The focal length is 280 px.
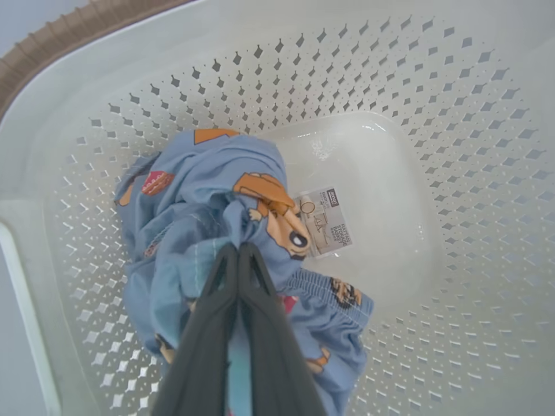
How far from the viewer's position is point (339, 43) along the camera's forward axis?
0.564 ft

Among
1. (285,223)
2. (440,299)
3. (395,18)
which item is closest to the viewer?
(285,223)

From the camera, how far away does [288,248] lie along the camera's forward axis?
0.386 ft

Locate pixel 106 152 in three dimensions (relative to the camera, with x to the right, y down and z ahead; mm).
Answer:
(-104, -34, 161)

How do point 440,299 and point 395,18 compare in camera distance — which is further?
point 440,299

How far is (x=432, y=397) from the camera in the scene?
162 mm

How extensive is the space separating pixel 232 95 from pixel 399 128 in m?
0.137

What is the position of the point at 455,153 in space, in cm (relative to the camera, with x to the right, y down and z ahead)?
(12.5, -3.9, 20.9)

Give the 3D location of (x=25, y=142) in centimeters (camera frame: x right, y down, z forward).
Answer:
(-11.6, -3.0, 11.5)

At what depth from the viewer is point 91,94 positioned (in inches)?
5.00

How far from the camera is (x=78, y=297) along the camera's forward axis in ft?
0.472

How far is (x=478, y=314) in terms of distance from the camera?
193 mm

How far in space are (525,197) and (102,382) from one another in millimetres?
259

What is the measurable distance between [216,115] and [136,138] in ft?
0.184

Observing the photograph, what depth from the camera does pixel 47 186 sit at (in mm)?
135

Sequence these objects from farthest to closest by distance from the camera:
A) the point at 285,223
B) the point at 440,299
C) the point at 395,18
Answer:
the point at 440,299, the point at 395,18, the point at 285,223

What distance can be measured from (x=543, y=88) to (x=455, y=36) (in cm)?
5.2

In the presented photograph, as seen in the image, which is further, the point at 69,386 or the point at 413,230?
the point at 413,230

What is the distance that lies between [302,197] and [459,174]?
11.3 centimetres

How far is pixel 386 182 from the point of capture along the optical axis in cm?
24.0

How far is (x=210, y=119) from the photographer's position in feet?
0.636

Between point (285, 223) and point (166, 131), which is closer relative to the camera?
point (285, 223)

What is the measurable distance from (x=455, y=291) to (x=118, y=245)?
0.783 feet
